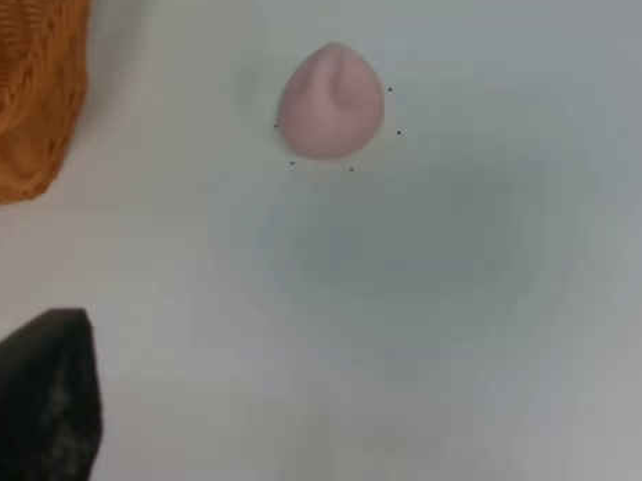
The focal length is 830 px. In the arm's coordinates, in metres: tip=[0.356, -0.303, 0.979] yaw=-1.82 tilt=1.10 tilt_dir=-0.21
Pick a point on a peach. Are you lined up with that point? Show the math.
Peach: pixel (332, 101)
Spot straight below the gripper: below the picture
Error right in the picture ≈ -0.049 m
Error up in the picture ≈ 0.277 m
Picture right, in the arm's axes = (cos(yaw), sin(yaw)) = (cos(-1.82), sin(-1.82)) = (-0.247, -0.969)
Picture up, in the arm's axes = (-sin(yaw), cos(yaw)) = (0.969, -0.247)
Move = error right * picture right + error up * picture up = -0.049 * (-0.247, -0.969) + 0.277 * (0.969, -0.247) = (0.281, -0.021) m
Goal = tip + move = (0.356, -0.303) + (0.281, -0.021) = (0.637, -0.324) m
Length of the move = sqrt(0.281^2 + (-0.021)^2) = 0.282 m
Lined up (within 0.02 m)? 0.282 >= 0.02, so no
